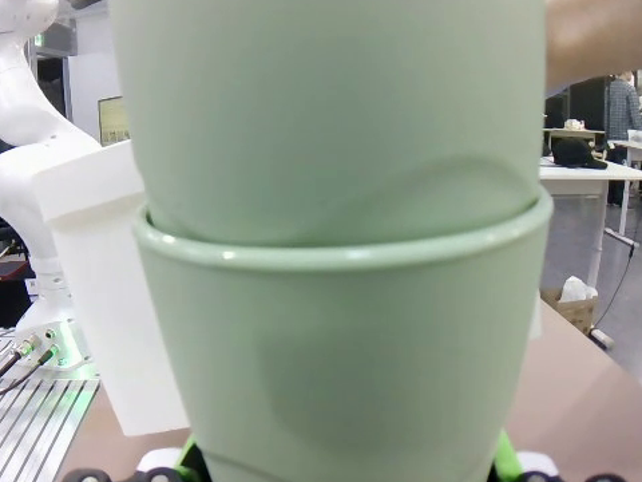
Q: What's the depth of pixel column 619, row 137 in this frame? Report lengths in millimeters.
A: I'd say 3632 mm.
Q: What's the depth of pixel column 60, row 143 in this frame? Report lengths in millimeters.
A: I'd say 683 mm.
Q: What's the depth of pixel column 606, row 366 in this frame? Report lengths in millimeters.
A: I'd say 476 mm.
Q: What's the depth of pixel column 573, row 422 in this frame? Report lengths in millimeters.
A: I'd say 397 mm.
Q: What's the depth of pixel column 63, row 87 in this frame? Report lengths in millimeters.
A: I'd say 5000 mm.
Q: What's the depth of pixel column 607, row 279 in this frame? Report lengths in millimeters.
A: I'd say 3015 mm.
